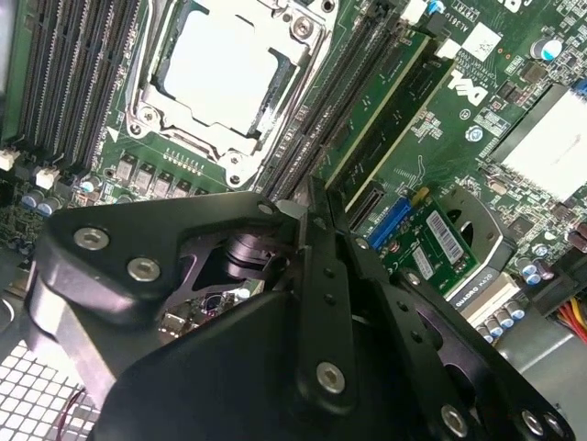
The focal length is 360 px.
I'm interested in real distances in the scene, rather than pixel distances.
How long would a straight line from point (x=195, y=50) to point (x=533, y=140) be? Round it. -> 16 cm
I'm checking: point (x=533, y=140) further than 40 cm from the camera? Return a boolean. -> False
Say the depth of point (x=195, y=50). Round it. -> 16 cm
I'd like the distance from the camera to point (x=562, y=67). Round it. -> 16 cm
